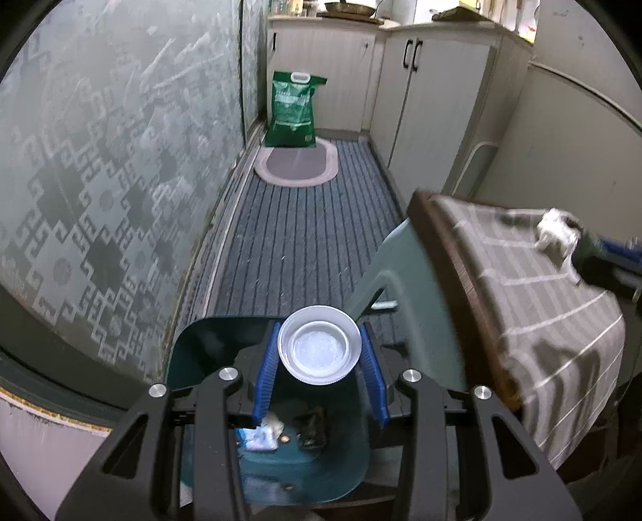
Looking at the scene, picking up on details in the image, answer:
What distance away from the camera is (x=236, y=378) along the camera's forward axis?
76mm

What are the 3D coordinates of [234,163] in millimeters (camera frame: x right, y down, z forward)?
(-295, -357, 775)

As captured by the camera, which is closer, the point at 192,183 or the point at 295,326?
the point at 295,326

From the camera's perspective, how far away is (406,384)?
0.241 ft

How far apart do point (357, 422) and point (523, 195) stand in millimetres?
493

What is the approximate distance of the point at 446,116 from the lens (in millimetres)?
500

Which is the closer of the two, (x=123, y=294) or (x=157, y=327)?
(x=123, y=294)

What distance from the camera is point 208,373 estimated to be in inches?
13.02

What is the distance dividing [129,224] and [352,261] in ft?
1.933

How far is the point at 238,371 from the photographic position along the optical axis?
7.9cm

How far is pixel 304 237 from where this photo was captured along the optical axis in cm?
77.6

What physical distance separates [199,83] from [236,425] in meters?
0.607

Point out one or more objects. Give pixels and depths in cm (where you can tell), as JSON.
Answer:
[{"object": "crumpled white tissue", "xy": [556, 235]}, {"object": "clear plastic cup", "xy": [319, 348]}, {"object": "open teal trash bin", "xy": [280, 473], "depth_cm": 35.6}, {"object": "checked cloth", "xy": [534, 289]}]

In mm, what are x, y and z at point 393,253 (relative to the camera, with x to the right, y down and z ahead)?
(72, -12, 232)

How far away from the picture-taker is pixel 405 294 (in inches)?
8.20

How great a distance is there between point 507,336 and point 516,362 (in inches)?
0.65

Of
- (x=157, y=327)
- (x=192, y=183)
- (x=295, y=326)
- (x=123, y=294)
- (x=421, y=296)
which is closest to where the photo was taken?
(x=295, y=326)

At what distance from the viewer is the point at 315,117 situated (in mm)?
1187
